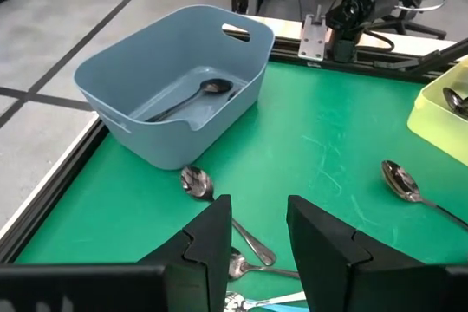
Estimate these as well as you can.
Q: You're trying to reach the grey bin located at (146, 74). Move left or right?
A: left
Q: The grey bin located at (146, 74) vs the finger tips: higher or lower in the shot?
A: higher
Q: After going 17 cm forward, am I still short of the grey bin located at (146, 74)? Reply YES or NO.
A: YES
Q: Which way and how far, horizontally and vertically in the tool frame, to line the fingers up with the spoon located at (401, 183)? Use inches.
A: right: 8.4, down: 4.0
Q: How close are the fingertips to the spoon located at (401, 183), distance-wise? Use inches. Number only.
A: 13.4
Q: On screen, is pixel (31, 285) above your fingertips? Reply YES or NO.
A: NO
